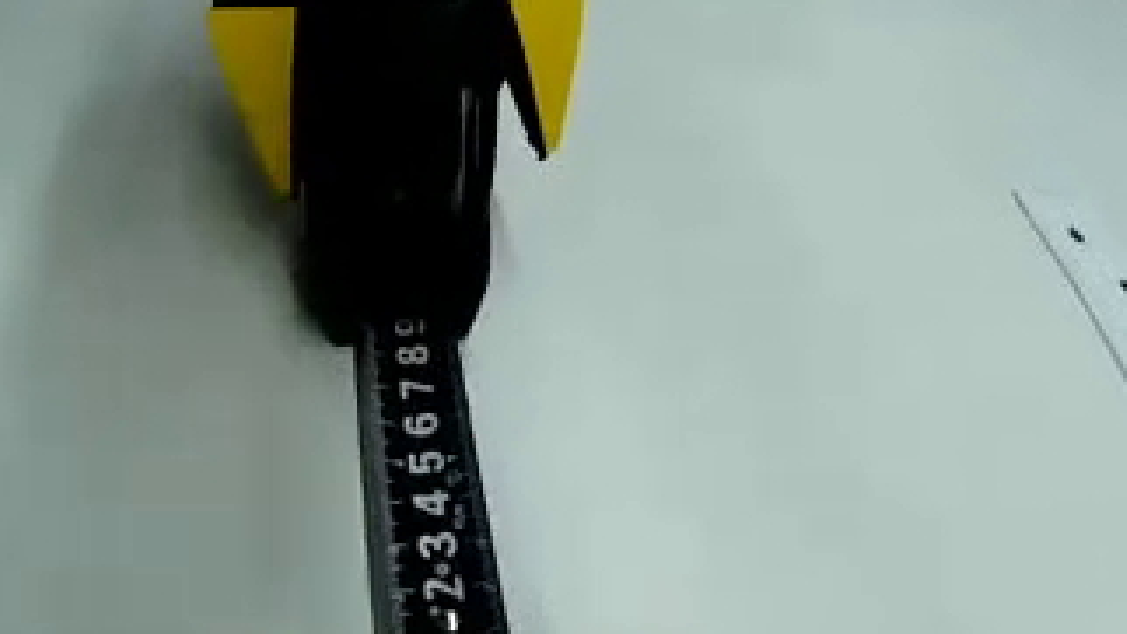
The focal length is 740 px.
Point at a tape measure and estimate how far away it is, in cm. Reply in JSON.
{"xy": [442, 611], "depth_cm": 13.7}
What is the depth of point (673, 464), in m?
0.17
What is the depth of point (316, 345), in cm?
18.9
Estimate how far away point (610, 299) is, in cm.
20.5
